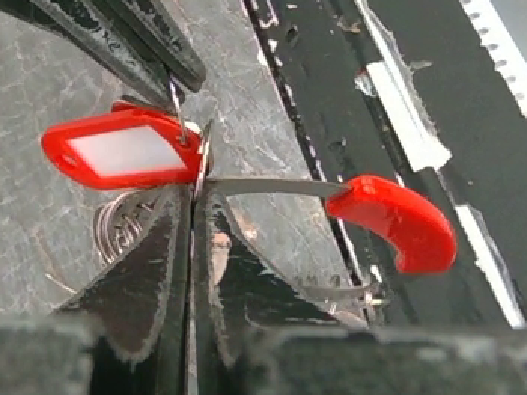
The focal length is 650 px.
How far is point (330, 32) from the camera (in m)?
0.397
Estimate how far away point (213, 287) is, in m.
0.089
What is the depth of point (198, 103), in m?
0.407
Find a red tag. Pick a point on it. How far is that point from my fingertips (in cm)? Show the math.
Where the fingertips would meet: at (192, 199), depth ≈ 14.9 cm
Red tag: at (122, 150), depth ≈ 14.4 cm
Forward = object depth - fingertip depth = 14.4 - 14.9 = -0.5 cm
Right of the fingertips ≈ -1.5 cm
Down from the fingertips ≈ -1.2 cm
Total distance = √(forward² + right² + down²) = √((-0.5)² + (-1.5)² + (-1.2)²) = 2.0 cm
